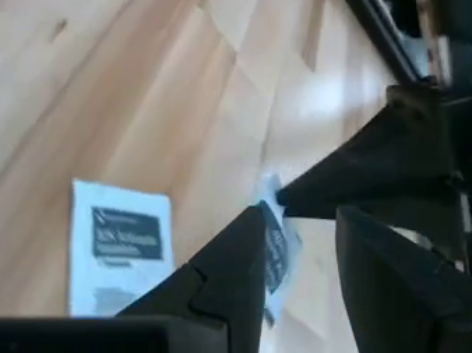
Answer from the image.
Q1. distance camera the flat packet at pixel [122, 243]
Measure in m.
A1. 0.188 meters

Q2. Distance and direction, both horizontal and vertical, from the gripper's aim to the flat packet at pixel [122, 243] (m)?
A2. 0.069 meters to the left, then 0.045 meters down

